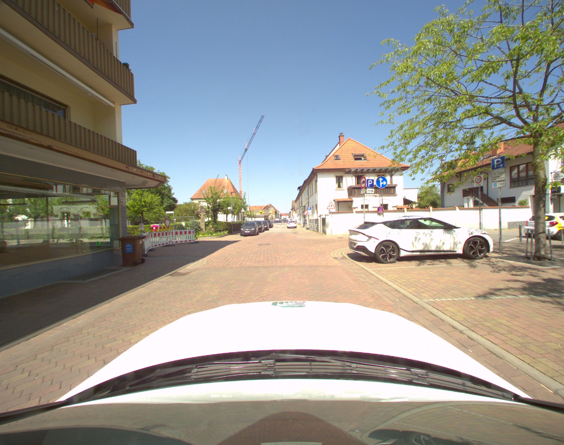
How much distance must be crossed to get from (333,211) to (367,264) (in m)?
16.2

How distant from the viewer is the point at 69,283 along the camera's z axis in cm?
547

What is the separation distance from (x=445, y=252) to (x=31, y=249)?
1408 centimetres

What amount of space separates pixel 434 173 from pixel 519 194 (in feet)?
70.5

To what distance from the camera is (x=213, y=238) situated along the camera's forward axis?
18.8 meters

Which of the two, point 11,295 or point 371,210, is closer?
point 11,295

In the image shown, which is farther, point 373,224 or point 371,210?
point 371,210

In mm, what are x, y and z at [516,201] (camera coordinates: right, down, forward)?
(23259, -1940, 21259)

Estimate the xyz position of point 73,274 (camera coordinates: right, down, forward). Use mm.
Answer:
(-6160, 1532, 6114)

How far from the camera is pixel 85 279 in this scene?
5866 mm

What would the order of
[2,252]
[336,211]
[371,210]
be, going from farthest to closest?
[336,211], [371,210], [2,252]

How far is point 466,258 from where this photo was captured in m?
7.09

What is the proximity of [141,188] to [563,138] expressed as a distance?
1355 centimetres

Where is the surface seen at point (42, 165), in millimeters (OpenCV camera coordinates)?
(-6256, -1423, 5424)

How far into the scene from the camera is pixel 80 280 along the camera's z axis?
5.76 metres

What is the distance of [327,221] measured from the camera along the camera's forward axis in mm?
18543

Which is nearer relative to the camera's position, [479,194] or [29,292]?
[29,292]

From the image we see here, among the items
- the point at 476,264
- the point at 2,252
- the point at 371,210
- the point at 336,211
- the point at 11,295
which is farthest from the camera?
the point at 336,211

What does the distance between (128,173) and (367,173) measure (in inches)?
845

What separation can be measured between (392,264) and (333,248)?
13.7ft

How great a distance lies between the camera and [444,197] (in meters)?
30.7

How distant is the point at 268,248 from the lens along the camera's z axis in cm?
1137

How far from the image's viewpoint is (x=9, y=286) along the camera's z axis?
4.73 m
